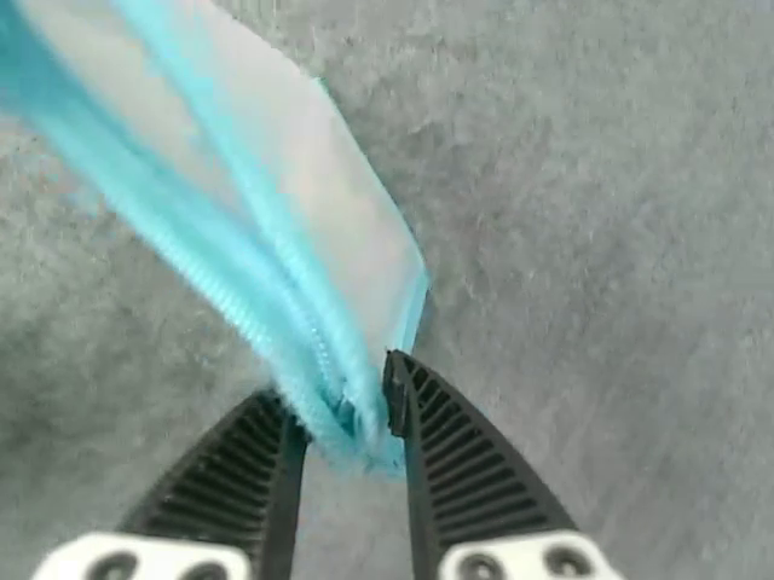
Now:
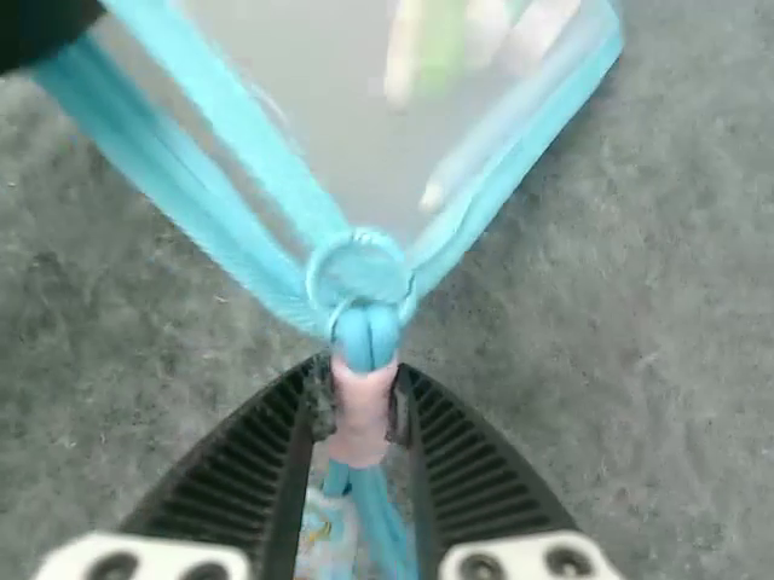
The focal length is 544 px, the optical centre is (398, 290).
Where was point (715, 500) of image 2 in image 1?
[593, 472]
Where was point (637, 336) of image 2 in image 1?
[544, 350]
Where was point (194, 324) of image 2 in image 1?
[203, 346]
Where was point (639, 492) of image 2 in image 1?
[533, 465]
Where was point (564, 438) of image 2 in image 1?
hidden
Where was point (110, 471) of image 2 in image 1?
[150, 447]
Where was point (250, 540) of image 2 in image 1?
on the gripper
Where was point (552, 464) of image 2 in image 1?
hidden
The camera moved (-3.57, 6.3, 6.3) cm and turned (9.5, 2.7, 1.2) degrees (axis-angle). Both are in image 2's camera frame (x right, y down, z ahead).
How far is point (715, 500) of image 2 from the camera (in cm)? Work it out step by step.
In image 1: (593, 472)
Lens distortion: small
With the camera's turn undone = (593, 472) rotated by (-9.5, -2.7, -1.2) degrees = (582, 571)
Disparity in x = 582 - 715 = -133 px
Pixels from centre = 582 - 398 = 184 px
Depth = (focal length * move right - pixels from centre * move ahead) / disparity = (544 * (-3.57) - 184 * 6.3) / (-133) = (-1942.08 - 1159.2) / (-133) = -3101.28 / (-133) = 23.3 cm
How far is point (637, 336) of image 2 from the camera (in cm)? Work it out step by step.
In image 1: (544, 350)
Lens distortion: small
With the camera's turn undone = (544, 350) rotated by (-9.5, -2.7, -1.2) degrees = (523, 440)
Disparity in x = 523 - 637 = -114 px
Pixels from centre = 523 - 398 = 125 px
Depth = (focal length * move right - pixels from centre * move ahead) / disparity = (544 * (-3.57) - 125 * 6.3) / (-114) = (-1942.08 - 787.5) / (-114) = -2729.58 / (-114) = 23.9 cm
